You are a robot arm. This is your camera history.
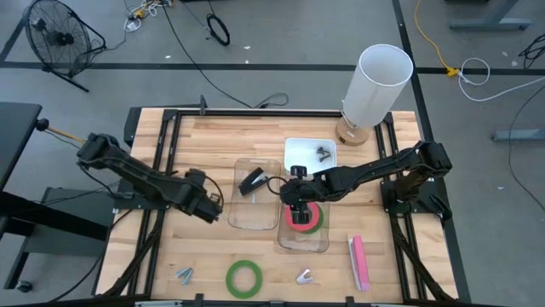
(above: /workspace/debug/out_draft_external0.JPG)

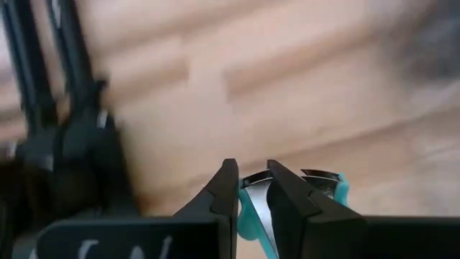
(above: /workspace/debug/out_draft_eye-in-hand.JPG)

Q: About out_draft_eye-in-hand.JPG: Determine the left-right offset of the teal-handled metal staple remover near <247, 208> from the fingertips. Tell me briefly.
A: My estimate is 0.004 m left.
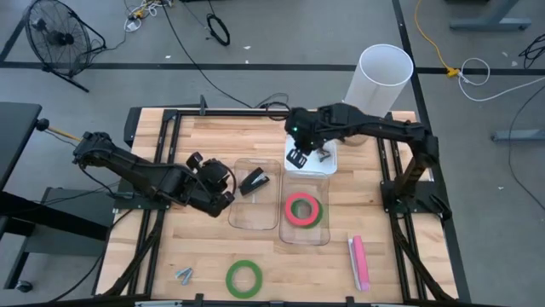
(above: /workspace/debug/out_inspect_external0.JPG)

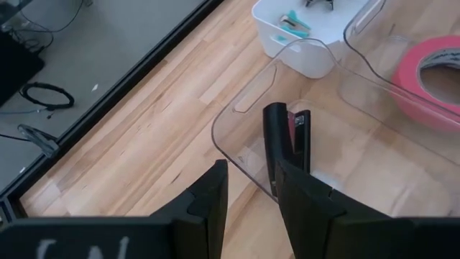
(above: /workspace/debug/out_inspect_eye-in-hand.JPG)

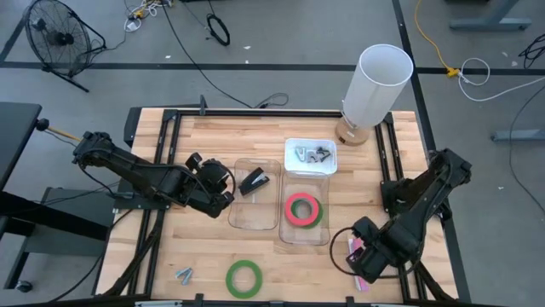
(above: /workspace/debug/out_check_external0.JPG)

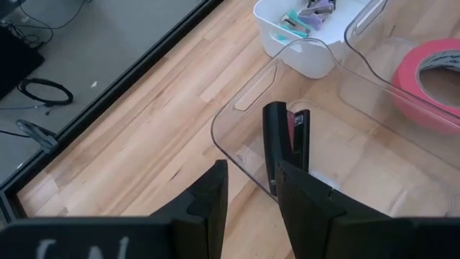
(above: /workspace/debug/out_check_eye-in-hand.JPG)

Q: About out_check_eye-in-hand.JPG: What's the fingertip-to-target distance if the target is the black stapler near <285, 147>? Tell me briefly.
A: 0.182 m away.
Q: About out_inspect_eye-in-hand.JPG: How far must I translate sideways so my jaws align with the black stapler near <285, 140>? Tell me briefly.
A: Roughly 0.055 m right.
